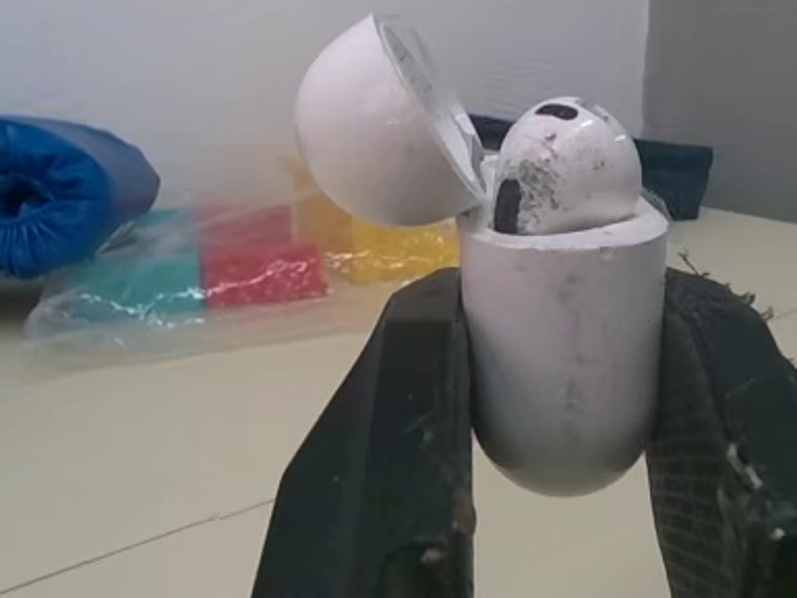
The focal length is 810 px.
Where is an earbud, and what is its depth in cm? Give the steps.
Location: (570, 166)
Opposite edges: (497, 166), (638, 166)
Apparent size = 638 − 497 = 141 px
Actual size ≈ 1.4 cm
Distance from the camera = focal length × actual size ÷ apparent size = 810 × 1.4 ÷ 141 = 8.0 cm
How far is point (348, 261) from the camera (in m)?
0.492
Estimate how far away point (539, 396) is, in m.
0.076
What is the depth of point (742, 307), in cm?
7.9
